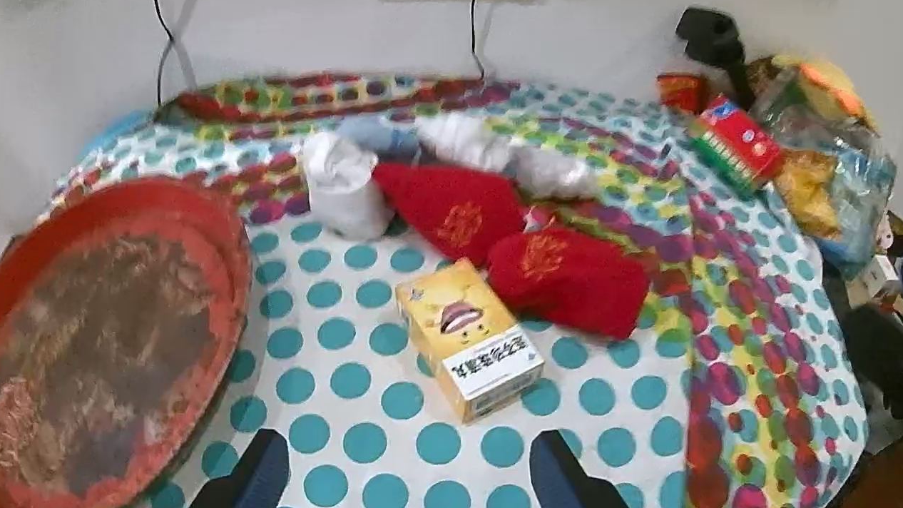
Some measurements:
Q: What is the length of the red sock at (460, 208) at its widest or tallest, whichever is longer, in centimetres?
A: 9 cm.
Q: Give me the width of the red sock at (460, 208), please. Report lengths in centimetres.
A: 6 cm.
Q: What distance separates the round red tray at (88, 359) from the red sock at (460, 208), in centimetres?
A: 30 cm.
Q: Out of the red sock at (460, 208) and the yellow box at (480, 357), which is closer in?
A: The yellow box.
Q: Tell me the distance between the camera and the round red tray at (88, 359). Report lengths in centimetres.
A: 27 cm.
